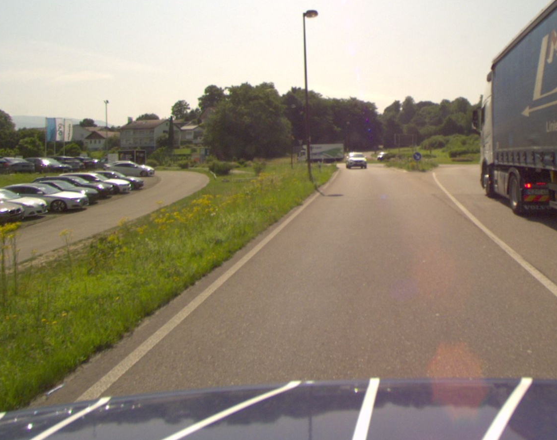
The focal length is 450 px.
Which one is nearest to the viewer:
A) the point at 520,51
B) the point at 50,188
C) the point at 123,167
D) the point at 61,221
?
the point at 520,51

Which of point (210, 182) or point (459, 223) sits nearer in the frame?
point (459, 223)

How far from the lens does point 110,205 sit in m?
30.5

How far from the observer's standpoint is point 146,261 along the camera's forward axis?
8007mm

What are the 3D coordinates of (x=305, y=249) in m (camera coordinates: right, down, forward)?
(0.55, 0.49, 7.97)

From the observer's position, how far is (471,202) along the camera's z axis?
12550 mm

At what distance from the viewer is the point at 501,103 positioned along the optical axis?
980 cm

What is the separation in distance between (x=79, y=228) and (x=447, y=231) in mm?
18752

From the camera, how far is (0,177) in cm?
3461

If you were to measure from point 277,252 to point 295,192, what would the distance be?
764 cm

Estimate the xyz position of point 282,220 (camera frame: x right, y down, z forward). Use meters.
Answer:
(0.22, 0.00, 10.97)

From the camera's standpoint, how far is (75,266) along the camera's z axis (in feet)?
51.2

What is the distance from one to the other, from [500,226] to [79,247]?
51.0 feet

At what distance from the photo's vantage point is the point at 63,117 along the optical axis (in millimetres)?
78984

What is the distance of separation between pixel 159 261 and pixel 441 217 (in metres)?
6.33

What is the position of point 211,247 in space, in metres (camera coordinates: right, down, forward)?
(-0.97, 0.40, 7.80)

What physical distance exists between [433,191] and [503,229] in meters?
7.98

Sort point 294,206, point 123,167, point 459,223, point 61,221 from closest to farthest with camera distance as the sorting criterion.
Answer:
1. point 459,223
2. point 294,206
3. point 61,221
4. point 123,167

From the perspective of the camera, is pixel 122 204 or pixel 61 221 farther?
pixel 122 204

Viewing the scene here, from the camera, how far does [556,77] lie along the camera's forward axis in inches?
244

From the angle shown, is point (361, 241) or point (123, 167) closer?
point (361, 241)

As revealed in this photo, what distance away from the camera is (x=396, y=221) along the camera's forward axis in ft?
33.0

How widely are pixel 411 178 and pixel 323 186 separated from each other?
18.9 ft
